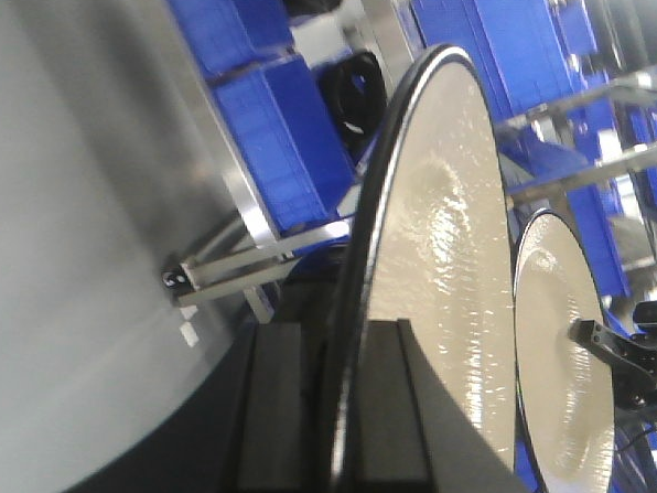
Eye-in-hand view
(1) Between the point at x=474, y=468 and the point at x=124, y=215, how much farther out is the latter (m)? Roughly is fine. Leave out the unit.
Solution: 1.4
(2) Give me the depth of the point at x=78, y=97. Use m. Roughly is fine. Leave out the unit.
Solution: 1.5
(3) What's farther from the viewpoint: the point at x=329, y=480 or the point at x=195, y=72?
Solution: point at x=195, y=72
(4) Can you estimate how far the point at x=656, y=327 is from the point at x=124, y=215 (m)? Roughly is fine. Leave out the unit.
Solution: 1.3
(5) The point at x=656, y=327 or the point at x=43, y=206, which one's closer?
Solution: point at x=656, y=327
